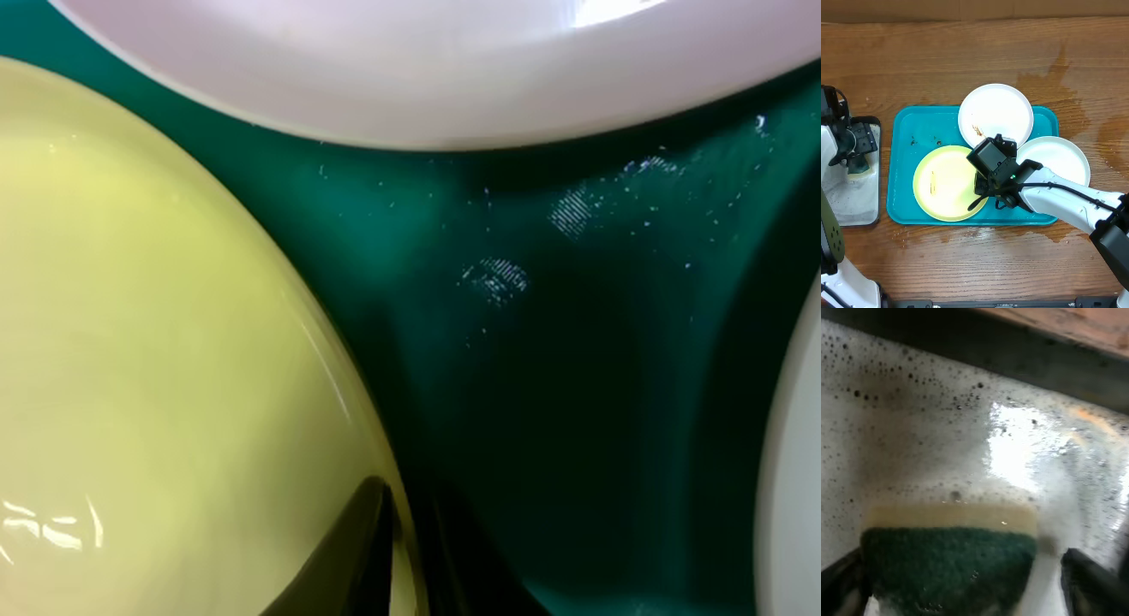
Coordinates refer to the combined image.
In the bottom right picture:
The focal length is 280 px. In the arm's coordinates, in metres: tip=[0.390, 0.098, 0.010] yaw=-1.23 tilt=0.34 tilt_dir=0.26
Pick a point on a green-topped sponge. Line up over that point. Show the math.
Green-topped sponge: at (950, 560)
Going straight down, the gripper lands at: (965, 561)
Offset right in the picture ≈ -0.005 m
Offset up in the picture ≈ 0.004 m
Picture right, in the arm's axes = (cos(yaw), sin(yaw)) = (cos(-1.23), sin(-1.23)) = (0.334, -0.942)
Picture up, in the arm's axes = (-sin(yaw), cos(yaw)) = (0.942, 0.334)
Move = offset right × picture right + offset up × picture up = -0.005 × (0.334, -0.942) + 0.004 × (0.942, 0.334) = (0.002, 0.006) m
Goal = tip + move = (0.390, 0.098) + (0.002, 0.006) = (0.392, 0.104) m
Distance to move = √(0.002² + 0.006²) = 0.006 m
Lined up before the move (within 0.02 m)? 0.006 < 0.02, so yes
